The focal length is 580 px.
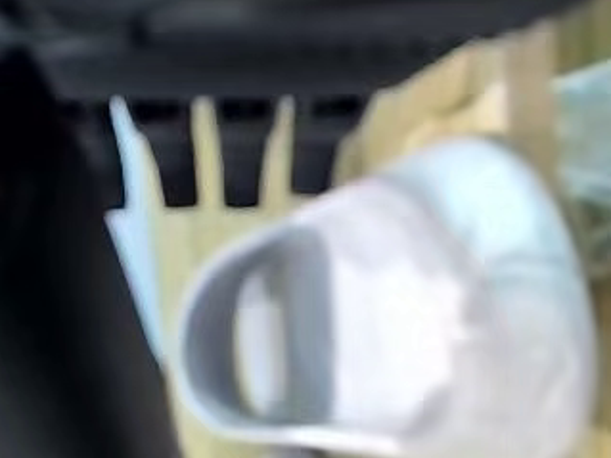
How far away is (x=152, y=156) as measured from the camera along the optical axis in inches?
5.16

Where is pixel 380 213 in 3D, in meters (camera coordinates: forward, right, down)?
(0.164, 0.021, -0.005)

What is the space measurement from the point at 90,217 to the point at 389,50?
1.49 inches

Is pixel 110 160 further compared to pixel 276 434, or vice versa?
pixel 276 434

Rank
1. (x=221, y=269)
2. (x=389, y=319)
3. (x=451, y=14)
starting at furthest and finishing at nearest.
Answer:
(x=221, y=269)
(x=389, y=319)
(x=451, y=14)

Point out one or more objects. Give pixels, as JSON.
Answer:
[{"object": "inner grey slipper", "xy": [393, 322]}]

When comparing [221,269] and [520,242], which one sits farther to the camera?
[221,269]

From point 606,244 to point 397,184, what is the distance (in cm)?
21.1

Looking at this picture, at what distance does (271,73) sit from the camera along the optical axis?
0.067m

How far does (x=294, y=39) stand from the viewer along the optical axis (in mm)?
60

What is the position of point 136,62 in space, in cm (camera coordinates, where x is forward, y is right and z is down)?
(6.3, -1.9, -1.9)

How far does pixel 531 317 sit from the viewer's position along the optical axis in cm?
14.3

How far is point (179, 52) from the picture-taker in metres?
0.061

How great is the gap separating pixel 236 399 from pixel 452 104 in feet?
0.464

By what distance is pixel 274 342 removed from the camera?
0.769ft

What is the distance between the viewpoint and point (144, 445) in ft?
0.240

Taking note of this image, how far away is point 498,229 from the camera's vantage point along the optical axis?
0.143 m

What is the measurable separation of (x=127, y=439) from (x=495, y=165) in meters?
0.106
